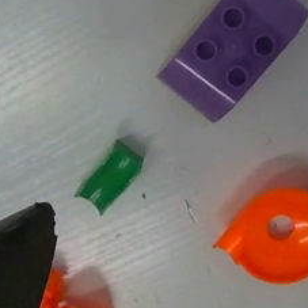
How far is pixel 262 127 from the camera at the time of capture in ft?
0.797

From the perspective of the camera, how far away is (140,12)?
233 millimetres

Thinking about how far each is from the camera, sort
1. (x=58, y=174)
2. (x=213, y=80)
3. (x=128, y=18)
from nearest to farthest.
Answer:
(x=213, y=80) < (x=128, y=18) < (x=58, y=174)

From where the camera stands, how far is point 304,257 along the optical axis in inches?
9.63

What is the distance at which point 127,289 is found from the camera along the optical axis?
0.271m

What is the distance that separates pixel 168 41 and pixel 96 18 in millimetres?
32

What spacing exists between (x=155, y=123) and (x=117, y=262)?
0.073 metres

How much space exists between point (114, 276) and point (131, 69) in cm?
10.3

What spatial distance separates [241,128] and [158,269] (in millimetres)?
82

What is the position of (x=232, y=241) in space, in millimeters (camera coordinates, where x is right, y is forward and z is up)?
(37, 244, -40)

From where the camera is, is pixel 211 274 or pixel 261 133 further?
pixel 211 274

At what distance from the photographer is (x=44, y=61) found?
9.51 inches

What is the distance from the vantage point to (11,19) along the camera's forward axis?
0.779 ft

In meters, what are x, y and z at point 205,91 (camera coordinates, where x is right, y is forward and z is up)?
(0.021, 0.214, 0.025)

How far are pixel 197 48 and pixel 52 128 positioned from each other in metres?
0.081

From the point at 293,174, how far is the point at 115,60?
0.321 ft

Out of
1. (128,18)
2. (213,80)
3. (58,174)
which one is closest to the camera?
(213,80)

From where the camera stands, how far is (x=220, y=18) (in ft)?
0.667

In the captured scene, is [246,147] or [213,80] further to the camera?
[246,147]

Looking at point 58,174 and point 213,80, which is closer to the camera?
point 213,80

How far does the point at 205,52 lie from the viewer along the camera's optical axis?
0.208m

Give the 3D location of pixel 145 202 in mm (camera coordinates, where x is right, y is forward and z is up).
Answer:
(-3, 257, -23)

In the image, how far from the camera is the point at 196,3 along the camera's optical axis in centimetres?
23.0
